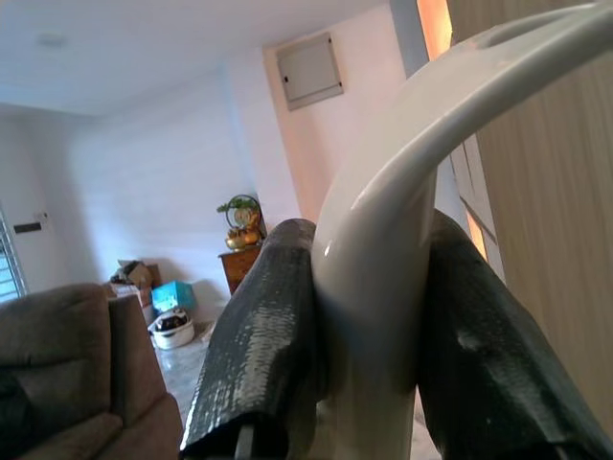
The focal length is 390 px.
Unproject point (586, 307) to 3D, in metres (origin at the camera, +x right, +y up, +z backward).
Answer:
(0.646, -0.193, -0.885)

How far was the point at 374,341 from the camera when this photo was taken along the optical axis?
0.224 feet

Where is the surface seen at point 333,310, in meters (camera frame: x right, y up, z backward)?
(0.005, -0.015, -0.067)

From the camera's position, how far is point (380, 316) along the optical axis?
6.5 cm

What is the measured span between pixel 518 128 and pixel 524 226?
222 mm

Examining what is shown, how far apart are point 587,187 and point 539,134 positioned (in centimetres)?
15.4

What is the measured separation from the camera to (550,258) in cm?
88.8

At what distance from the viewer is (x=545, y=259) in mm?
892

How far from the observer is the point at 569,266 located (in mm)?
879

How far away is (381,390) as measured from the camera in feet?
0.240

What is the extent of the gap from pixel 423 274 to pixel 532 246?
0.974 metres

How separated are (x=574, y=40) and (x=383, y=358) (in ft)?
0.243

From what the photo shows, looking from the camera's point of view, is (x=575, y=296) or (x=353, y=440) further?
(x=575, y=296)

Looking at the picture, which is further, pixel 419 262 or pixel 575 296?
pixel 575 296

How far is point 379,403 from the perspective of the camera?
7.5 cm

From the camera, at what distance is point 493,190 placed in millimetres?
903

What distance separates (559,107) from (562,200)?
202 mm

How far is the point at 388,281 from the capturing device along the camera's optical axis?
0.063 metres

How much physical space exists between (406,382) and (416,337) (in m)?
0.011

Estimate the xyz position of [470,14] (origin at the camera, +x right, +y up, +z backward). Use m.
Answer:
(0.397, 0.500, -0.929)
